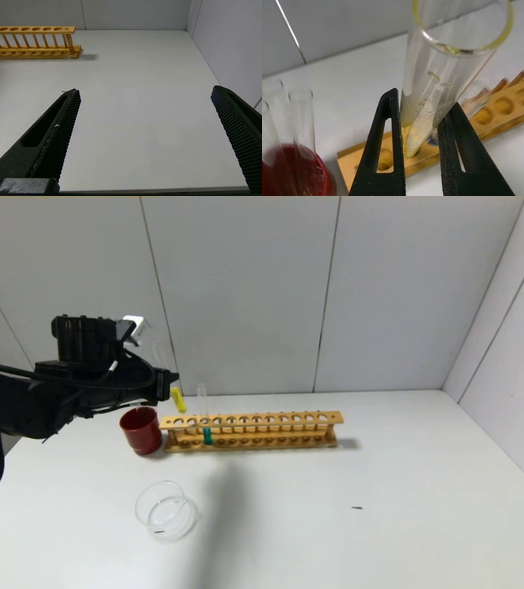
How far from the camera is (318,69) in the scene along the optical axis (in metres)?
0.386

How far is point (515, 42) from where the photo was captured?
1.401 feet

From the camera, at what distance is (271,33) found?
32.3 cm

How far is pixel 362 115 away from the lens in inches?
13.91

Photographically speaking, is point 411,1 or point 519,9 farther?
point 519,9

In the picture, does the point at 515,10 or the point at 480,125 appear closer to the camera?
the point at 480,125

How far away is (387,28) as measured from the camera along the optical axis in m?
0.401

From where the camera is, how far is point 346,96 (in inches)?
14.44

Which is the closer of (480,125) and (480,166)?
(480,166)

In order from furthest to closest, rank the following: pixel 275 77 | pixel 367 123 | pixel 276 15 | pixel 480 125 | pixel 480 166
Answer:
pixel 275 77 > pixel 367 123 > pixel 276 15 > pixel 480 125 > pixel 480 166

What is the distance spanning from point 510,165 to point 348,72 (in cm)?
27.2

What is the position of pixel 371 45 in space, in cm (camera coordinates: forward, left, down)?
(40.9, 3.5, -8.6)

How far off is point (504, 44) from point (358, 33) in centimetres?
24.9

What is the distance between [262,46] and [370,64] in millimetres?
152

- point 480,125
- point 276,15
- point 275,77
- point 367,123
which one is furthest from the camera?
point 275,77

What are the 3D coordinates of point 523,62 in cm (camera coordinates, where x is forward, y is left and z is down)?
(40.8, -21.9, -5.9)

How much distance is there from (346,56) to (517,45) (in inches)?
11.53

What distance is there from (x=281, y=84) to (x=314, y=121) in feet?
0.268

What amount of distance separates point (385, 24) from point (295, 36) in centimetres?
13.7

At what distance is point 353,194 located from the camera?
0.075m

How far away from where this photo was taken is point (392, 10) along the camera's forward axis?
1.227 ft

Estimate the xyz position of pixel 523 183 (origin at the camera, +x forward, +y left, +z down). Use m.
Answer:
(0.320, -0.174, 0.115)

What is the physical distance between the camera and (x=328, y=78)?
0.379 m
